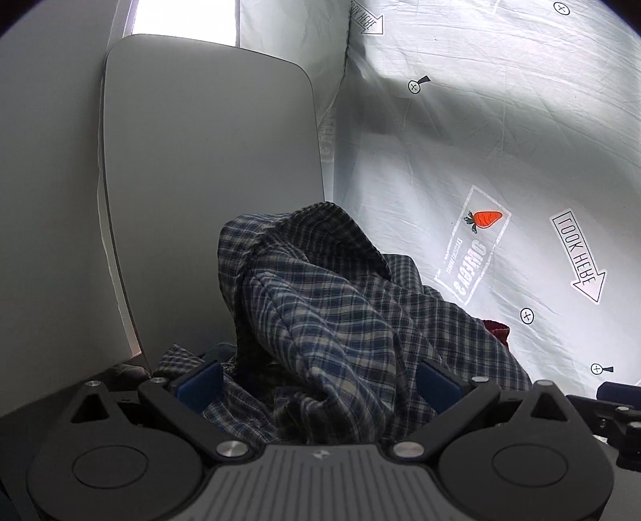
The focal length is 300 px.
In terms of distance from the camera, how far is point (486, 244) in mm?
420

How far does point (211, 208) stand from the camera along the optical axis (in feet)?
1.304

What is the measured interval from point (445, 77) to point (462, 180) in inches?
6.96

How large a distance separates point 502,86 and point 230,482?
1.691 ft

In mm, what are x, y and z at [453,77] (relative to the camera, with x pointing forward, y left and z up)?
(343, -209, 338)

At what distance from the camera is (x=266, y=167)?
448mm

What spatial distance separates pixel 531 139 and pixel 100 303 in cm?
64.5

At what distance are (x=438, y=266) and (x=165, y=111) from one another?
486mm

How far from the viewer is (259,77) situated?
37.4cm

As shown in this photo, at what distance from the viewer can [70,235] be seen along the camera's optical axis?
260 mm

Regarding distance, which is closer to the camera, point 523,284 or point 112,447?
point 112,447

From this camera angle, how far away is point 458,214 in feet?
1.420

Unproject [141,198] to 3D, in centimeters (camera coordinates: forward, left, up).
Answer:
(31.0, 22.2, 11.6)

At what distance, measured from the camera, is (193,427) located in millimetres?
68

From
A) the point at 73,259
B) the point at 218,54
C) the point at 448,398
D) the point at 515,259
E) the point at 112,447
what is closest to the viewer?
the point at 112,447

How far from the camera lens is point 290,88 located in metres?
0.425

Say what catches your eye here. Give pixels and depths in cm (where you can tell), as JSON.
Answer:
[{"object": "grey rounded panel", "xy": [208, 180], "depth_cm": 37.8}, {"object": "crumpled blue-and-white plaid shirt", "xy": [320, 304]}, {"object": "white sheet", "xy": [500, 161], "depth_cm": 35.5}]

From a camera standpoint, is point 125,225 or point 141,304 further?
point 141,304
